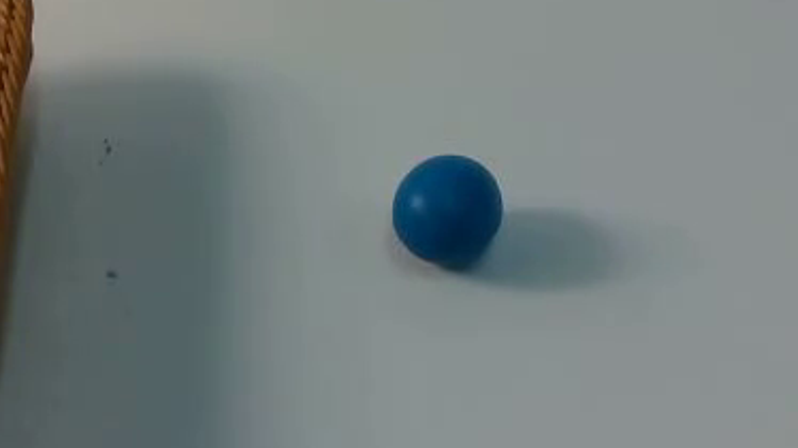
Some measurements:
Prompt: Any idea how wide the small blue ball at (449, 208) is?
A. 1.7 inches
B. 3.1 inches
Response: A

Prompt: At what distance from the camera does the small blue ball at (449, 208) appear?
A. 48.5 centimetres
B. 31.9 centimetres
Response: A

